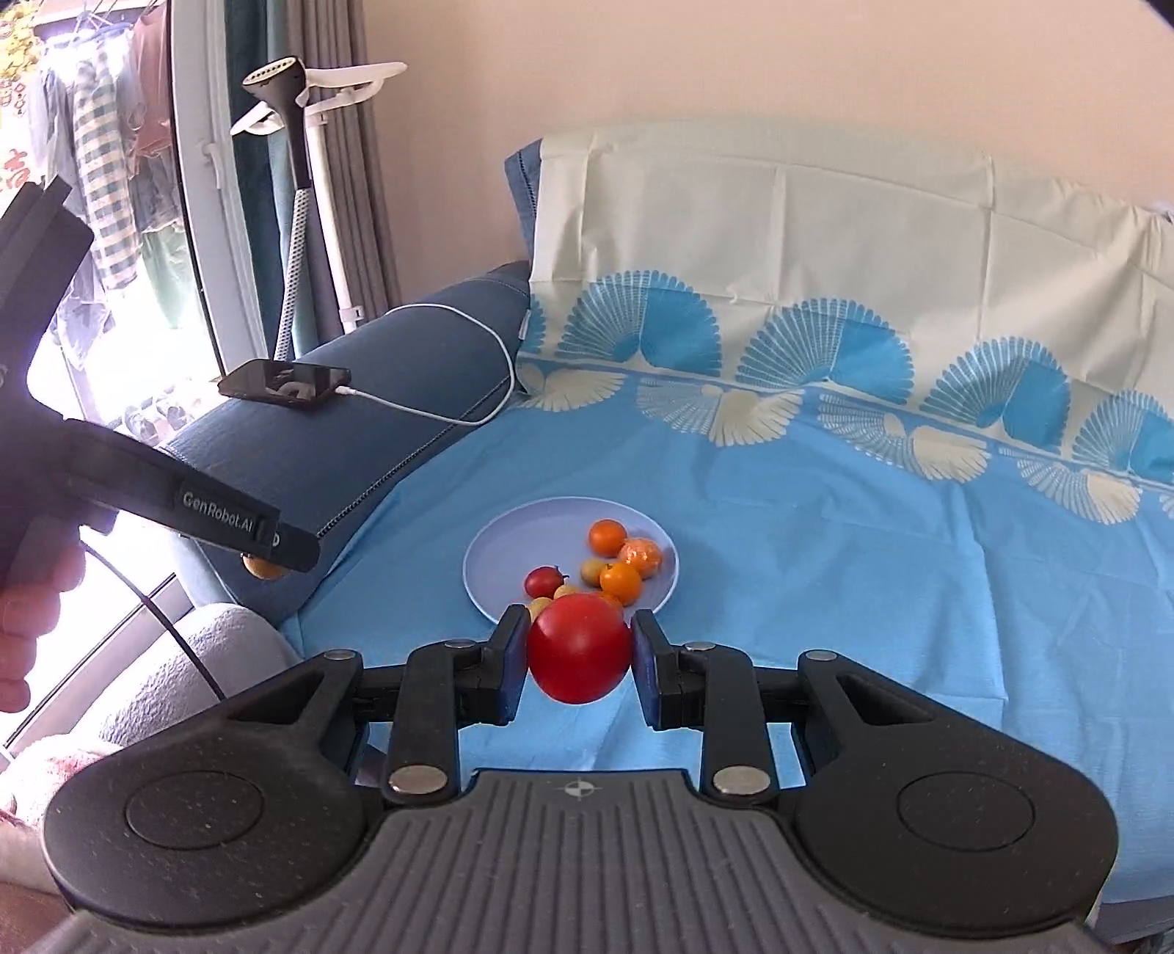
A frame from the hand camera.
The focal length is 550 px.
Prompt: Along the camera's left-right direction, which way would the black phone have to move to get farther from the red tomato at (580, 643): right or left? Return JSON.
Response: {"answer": "left"}

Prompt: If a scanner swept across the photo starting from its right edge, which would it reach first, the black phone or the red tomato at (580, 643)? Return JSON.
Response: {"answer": "the red tomato"}

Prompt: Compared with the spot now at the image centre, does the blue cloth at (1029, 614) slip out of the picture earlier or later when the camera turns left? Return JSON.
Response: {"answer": "earlier"}

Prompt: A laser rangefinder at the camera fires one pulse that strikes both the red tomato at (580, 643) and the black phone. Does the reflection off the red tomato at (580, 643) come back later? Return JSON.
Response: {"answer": "no"}

